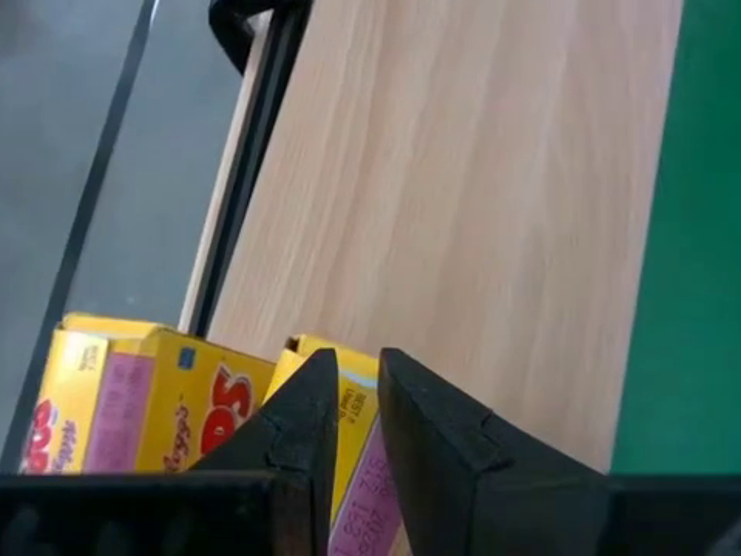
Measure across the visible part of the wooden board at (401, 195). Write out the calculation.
Actual size ~ 19.1 cm
Edge pixels: (261, 173), (643, 235)
Apparent size = sqrt((643 - 261)**2 + (235 - 173)**2) = 387 px
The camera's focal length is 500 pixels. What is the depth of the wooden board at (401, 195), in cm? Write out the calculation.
Distance from the camera = focal length * actual size / apparent size = 500 * 19.1 / 387 = 24.7 cm
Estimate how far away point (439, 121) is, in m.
0.258
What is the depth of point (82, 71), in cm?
174.9
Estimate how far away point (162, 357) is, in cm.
13.8
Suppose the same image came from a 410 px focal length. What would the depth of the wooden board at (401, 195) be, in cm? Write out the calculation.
Distance from the camera = focal length * actual size / apparent size = 410 * 19.1 / 387 = 20.2 cm
